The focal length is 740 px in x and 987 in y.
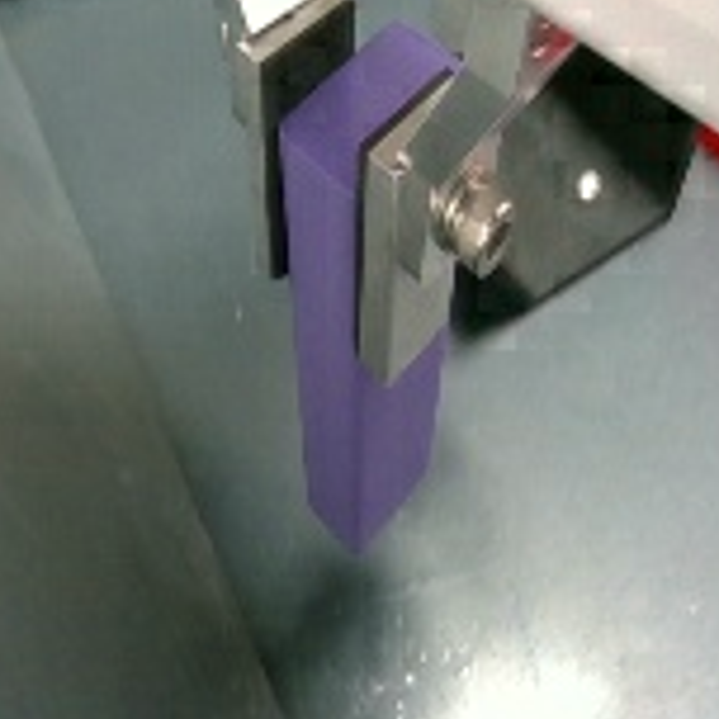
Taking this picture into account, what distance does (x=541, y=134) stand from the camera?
0.35 metres

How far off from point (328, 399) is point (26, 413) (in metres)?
0.10

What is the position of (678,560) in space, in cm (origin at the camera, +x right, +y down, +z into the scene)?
(10.8, 5.1, 25.3)

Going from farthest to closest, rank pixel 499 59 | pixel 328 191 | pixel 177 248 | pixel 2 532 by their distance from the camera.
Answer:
pixel 177 248 → pixel 2 532 → pixel 328 191 → pixel 499 59

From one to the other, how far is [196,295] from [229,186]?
0.171 ft

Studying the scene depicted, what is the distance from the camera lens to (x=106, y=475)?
22.8 cm

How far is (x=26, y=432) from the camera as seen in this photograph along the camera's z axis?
0.21 meters

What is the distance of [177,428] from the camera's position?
278 mm

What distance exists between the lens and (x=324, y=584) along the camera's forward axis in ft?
0.81

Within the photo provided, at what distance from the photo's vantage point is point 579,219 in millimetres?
322

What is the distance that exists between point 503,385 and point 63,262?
177 millimetres

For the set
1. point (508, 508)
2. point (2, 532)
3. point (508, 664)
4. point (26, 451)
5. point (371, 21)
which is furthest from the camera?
point (371, 21)

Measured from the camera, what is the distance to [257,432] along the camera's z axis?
0.28m

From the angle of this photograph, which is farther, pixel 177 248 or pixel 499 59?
pixel 177 248

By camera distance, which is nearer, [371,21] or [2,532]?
[2,532]

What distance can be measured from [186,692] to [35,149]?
0.731 ft

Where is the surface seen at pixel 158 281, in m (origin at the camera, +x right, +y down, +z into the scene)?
(-0.087, -0.025, 0.315)

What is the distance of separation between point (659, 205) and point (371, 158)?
23.7 centimetres

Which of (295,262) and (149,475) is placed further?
(149,475)

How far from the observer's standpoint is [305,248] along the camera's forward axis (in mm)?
150

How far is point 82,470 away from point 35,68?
9.32 inches

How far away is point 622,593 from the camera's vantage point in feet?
0.81

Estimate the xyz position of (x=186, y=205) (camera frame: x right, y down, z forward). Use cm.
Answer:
(-7.9, -5.3, 33.8)
